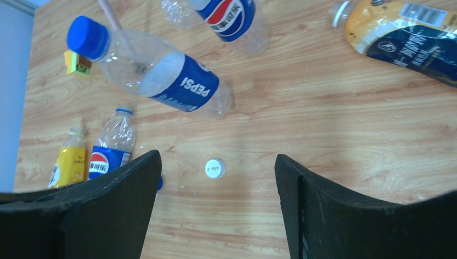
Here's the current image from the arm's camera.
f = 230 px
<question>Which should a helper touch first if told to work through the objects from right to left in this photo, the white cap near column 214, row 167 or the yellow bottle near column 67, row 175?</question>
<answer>the white cap</answer>
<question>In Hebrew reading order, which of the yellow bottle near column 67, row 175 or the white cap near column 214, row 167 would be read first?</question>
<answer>the white cap</answer>
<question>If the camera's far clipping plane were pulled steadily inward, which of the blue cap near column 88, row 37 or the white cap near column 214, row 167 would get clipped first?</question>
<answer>the white cap</answer>
